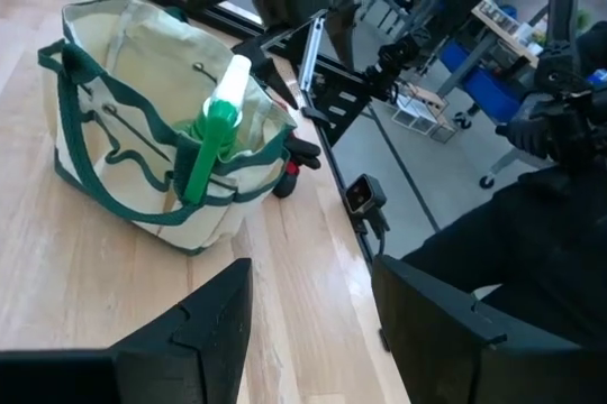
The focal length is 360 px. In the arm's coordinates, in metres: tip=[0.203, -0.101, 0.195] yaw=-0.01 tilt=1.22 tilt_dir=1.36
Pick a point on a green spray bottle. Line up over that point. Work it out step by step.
Green spray bottle: pixel (208, 132)
Where the gripper would land: below the picture
Error right in the picture ≈ -0.032 m
Error up in the picture ≈ 0.103 m
Picture right, in the arm's axes = (cos(yaw), sin(yaw)) = (cos(-0.01), sin(-0.01)) = (1.000, -0.010)
Picture up, in the arm's axes = (-sin(yaw), cos(yaw)) = (0.010, 1.000)
Move = error right * picture right + error up * picture up = -0.032 * (1.000, -0.010) + 0.103 * (0.010, 1.000) = (-0.031, 0.103) m
Target = tip + move = (0.203, -0.101) + (-0.031, 0.103) = (0.172, 0.002) m
Distance to move = sqrt((-0.031)^2 + 0.103^2) = 0.108 m
Lined up to begin with (within 0.02 m)? 0.108 >= 0.02, so no
